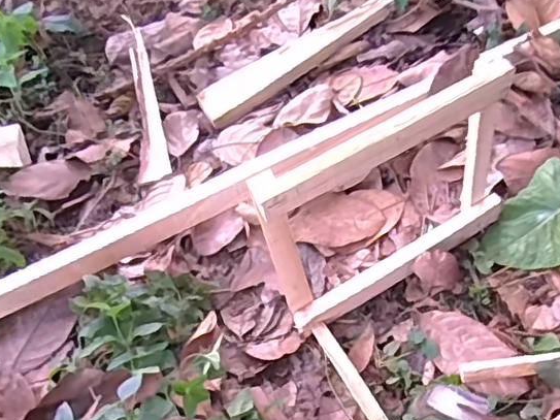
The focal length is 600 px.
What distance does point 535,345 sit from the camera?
0.626 meters

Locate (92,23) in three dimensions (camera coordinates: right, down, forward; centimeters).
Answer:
(-33.0, -32.8, 111.6)

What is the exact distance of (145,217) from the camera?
2.530 feet

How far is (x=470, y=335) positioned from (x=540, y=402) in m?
0.099

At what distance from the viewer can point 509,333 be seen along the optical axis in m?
0.642

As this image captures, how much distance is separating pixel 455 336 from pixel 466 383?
0.055 meters

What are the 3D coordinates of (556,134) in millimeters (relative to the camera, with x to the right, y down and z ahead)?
(350, -95, 746)

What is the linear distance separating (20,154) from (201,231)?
0.261 metres

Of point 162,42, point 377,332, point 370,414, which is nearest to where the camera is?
point 370,414

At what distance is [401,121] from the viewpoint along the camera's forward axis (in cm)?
54.5

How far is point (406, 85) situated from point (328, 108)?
119mm

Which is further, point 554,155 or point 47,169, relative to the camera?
point 47,169

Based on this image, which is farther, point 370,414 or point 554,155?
point 554,155

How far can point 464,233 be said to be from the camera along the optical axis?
2.307 feet

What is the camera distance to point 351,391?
0.635 m

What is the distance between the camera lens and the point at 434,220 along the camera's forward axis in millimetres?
760

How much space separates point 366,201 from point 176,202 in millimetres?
246

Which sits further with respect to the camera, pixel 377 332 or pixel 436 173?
pixel 436 173

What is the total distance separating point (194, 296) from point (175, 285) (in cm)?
3.2

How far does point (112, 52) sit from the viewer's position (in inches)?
42.52

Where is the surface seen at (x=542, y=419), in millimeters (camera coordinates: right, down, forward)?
(267, 212, 578)

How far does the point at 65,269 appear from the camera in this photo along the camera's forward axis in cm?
71.9

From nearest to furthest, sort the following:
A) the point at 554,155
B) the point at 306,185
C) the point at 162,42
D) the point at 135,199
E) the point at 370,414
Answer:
the point at 306,185 → the point at 370,414 → the point at 554,155 → the point at 135,199 → the point at 162,42
